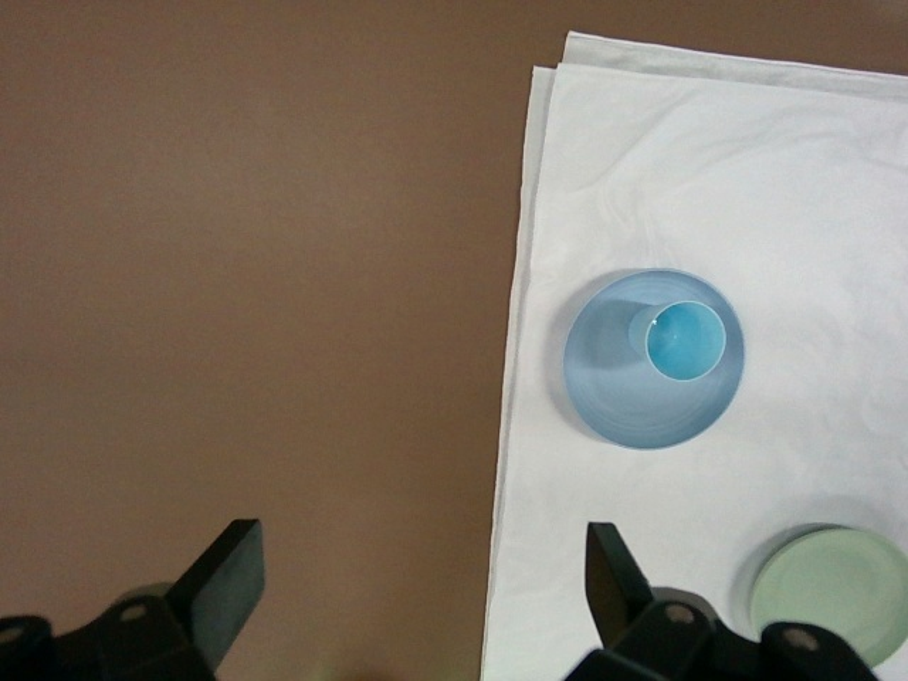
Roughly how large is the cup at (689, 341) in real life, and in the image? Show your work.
Physical span ≈ 9.0 cm
Edge pixels: (629, 341), (725, 341)
Apparent span = 725 − 629 = 96 px
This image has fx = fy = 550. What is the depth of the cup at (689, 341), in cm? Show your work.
Depth = focal length × physical span ÷ apparent span = 550 × 9.0 ÷ 96 = 51.6 cm
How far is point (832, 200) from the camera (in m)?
0.577
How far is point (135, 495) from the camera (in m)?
0.630
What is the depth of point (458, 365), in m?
0.607
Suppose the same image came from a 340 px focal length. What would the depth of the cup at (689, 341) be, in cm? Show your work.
Depth = focal length × physical span ÷ apparent span = 340 × 9.0 ÷ 96 = 31.9 cm
